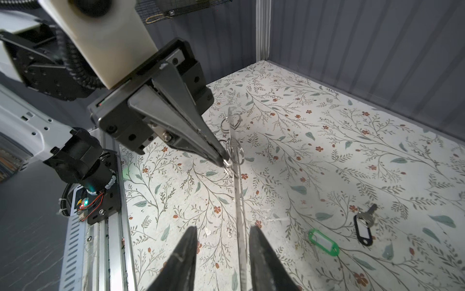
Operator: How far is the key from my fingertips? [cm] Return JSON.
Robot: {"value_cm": 33.5}
